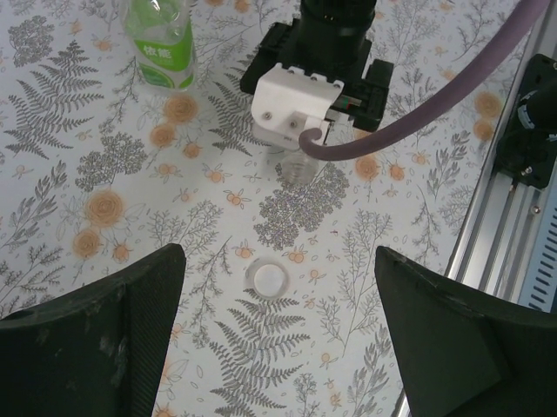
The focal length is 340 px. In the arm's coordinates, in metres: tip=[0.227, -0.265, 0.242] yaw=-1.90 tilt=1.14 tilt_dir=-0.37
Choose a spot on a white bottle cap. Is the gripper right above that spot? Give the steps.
White bottle cap: pixel (268, 280)
Going straight down, the gripper lands at: (261, 282)
Gap right in the picture ≈ 0.008 m
Gap up in the picture ≈ 0.003 m
Picture right, in the arm's axes = (cos(yaw), sin(yaw)) = (cos(-1.90), sin(-1.90)) = (-0.323, -0.946)
Picture up, in the arm's axes = (-sin(yaw), cos(yaw)) = (0.946, -0.323)
Move = gap right × picture right + gap up × picture up = 0.008 × (-0.323, -0.946) + 0.003 × (0.946, -0.323) = (0.000, -0.009) m
Target = tip + move = (0.227, -0.265) + (0.000, -0.009) = (0.227, -0.274) m
Length of the move = √(0.000² + (-0.009)²) = 0.009 m
Lined up (within 0.02 m)? 0.009 < 0.02, so yes
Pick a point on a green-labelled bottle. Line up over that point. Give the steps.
Green-labelled bottle: pixel (160, 48)
Going straight down, the gripper lands at: (261, 282)
Gap right in the picture ≈ -0.106 m
Gap up in the picture ≈ 0.216 m
Picture right, in the arm's axes = (cos(yaw), sin(yaw)) = (cos(-1.90), sin(-1.90)) = (-0.323, -0.946)
Picture up, in the arm's axes = (-sin(yaw), cos(yaw)) = (0.946, -0.323)
Move = gap right × picture right + gap up × picture up = -0.106 × (-0.323, -0.946) + 0.216 × (0.946, -0.323) = (0.239, 0.031) m
Target = tip + move = (0.227, -0.265) + (0.239, 0.031) = (0.466, -0.234) m
Length of the move = √(0.239² + 0.031²) = 0.241 m
Lined up before the move (within 0.02 m)? 0.241 ≥ 0.02, so no
